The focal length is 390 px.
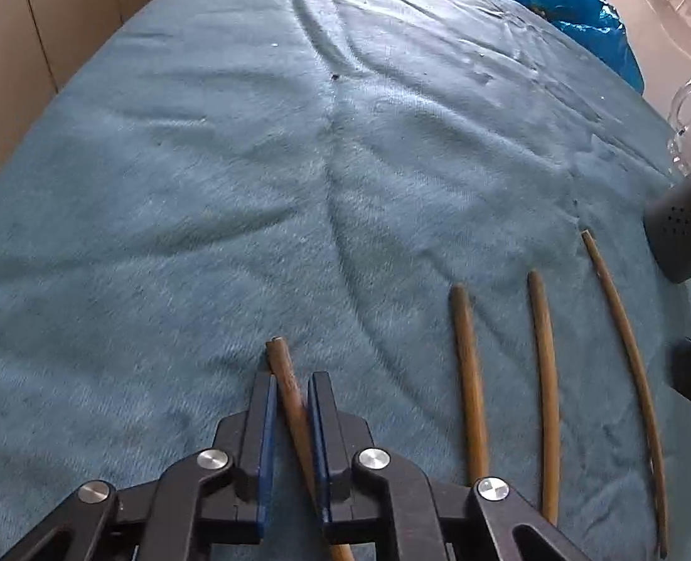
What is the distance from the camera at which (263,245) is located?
5.69 inches

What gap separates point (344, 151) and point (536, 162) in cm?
13.8

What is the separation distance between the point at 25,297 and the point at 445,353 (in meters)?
0.166

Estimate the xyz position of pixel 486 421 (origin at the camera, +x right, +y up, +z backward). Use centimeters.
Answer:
(6.0, -5.8, -14.6)

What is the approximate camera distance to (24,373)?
0.097 m

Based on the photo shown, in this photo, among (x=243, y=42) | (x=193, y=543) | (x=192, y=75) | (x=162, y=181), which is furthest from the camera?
(x=243, y=42)

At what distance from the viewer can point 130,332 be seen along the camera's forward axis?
0.382 ft

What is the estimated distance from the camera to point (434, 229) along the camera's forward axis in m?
0.173

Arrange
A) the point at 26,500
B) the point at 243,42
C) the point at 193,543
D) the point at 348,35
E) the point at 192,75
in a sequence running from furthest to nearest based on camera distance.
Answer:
1. the point at 348,35
2. the point at 243,42
3. the point at 192,75
4. the point at 26,500
5. the point at 193,543

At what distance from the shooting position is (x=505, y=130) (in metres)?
0.226

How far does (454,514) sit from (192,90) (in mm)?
198

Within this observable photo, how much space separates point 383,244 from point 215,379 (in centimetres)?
8.6

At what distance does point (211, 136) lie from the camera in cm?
15.6

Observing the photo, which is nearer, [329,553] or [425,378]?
[329,553]

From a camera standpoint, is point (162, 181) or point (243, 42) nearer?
point (162, 181)

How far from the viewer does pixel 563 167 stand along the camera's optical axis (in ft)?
0.766

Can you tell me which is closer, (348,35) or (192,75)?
(192,75)

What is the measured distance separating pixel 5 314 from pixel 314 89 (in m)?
0.180

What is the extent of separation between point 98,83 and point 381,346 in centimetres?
18.8

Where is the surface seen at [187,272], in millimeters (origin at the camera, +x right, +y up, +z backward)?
(-57, 3, -131)

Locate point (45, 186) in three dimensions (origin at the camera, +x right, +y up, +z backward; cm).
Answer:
(-12.4, 4.1, -12.2)

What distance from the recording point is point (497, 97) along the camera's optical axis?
0.789 ft

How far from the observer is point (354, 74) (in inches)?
7.91
